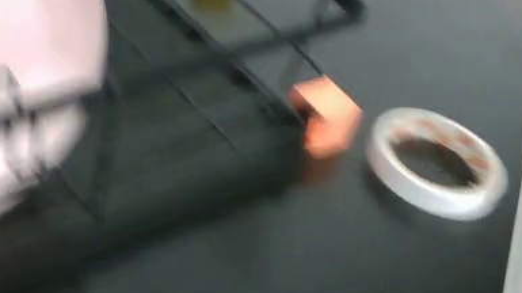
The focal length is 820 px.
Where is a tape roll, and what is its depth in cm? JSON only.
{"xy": [403, 124], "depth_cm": 66.6}
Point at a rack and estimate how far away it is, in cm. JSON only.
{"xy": [189, 136], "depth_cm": 62.0}
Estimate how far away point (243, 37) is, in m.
0.758
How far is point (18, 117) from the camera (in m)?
0.421
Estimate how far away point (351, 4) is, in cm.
56.7
